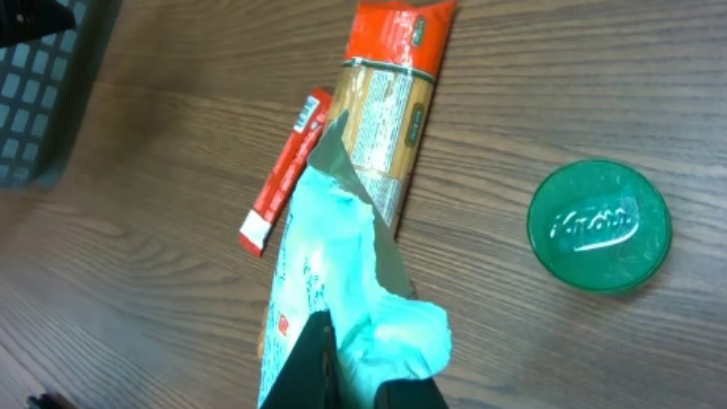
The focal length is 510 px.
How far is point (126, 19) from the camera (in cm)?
65.4
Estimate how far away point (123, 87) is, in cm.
62.4
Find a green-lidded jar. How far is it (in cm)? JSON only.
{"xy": [600, 227], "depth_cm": 24.4}
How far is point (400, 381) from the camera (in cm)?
6.8
